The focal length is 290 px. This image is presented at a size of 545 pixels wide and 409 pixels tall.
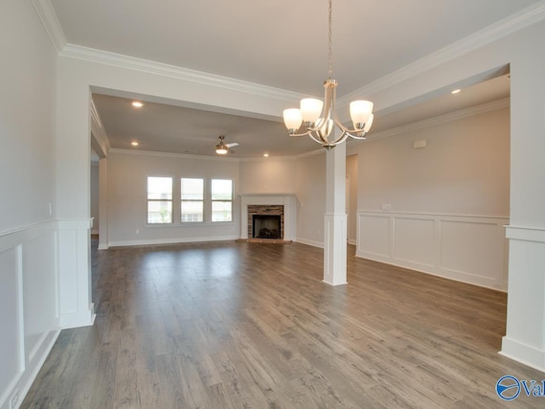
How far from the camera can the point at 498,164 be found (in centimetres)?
403

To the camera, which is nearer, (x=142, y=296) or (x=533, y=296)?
(x=533, y=296)

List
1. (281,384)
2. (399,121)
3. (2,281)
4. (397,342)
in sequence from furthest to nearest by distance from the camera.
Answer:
(399,121), (397,342), (281,384), (2,281)

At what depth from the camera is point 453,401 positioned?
175 cm

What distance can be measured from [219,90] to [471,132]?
3.83 metres

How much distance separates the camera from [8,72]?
1743 mm

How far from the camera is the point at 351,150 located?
665 cm

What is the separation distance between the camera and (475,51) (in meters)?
2.55

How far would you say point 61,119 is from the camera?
9.42 feet

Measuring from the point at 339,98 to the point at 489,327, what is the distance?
10.8ft

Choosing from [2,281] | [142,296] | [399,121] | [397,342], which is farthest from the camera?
[399,121]

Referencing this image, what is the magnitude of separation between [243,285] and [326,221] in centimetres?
158

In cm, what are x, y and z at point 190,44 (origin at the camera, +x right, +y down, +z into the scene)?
(-78, -152, 276)

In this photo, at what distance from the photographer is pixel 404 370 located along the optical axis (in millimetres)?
2101

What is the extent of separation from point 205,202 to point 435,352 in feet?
25.3

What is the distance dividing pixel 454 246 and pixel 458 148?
158cm

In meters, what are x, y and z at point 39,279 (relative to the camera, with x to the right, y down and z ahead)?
(-1.82, 0.59, 2.32)

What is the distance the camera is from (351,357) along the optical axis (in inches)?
90.0

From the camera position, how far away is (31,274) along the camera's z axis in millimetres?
2127

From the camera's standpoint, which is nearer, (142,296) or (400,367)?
(400,367)

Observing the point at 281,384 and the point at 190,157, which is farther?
the point at 190,157

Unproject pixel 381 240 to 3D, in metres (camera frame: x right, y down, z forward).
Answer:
(2.27, 0.75, 5.87)

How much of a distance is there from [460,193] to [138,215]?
7.80m
